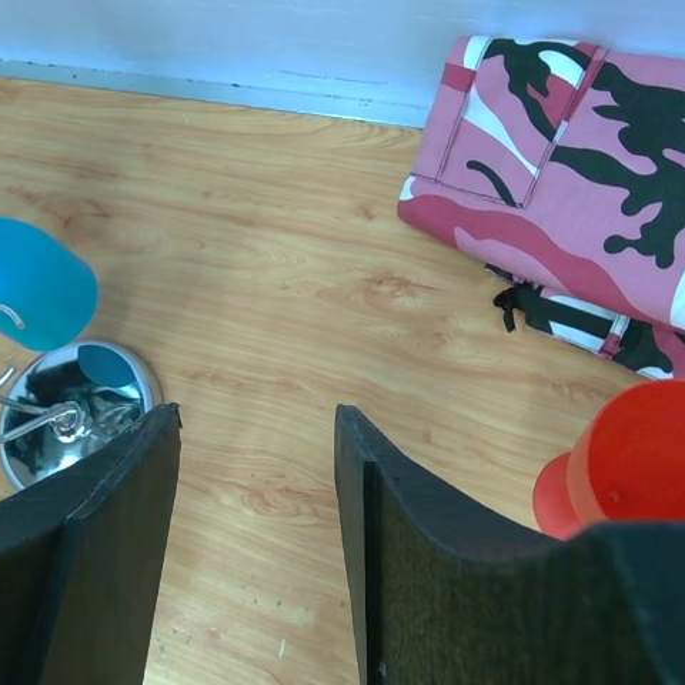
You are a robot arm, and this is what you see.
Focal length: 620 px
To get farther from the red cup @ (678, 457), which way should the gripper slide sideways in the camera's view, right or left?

Left.

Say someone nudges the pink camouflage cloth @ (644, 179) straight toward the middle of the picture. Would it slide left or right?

Left.

